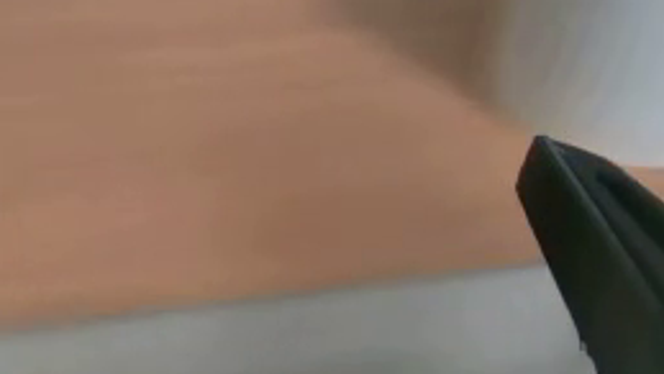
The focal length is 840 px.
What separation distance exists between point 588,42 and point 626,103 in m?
0.040

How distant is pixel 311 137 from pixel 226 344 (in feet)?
0.479

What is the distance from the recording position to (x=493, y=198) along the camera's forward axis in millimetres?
486

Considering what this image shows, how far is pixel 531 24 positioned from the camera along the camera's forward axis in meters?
0.522

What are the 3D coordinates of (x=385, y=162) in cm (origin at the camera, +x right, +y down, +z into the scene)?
(2.8, -1.4, 50.3)

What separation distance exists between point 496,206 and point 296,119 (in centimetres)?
13.2

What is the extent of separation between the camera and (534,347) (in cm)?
53.9

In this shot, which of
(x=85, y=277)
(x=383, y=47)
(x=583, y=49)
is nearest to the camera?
(x=85, y=277)

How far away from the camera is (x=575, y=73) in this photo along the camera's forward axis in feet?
1.658

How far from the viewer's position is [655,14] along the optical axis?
466 mm

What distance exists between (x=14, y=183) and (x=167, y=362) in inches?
5.35

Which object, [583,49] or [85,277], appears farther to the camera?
[583,49]

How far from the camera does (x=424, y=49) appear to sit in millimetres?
613

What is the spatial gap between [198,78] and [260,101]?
1.94 inches

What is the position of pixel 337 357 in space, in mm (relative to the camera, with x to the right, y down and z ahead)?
(1, 96, 475)

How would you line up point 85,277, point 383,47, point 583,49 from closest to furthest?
point 85,277, point 583,49, point 383,47

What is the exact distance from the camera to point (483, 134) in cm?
53.5

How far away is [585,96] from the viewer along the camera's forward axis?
0.508 metres

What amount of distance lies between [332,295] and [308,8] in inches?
11.66

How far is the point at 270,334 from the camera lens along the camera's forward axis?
435 millimetres

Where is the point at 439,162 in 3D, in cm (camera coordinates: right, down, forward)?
(5.9, -1.4, 50.8)
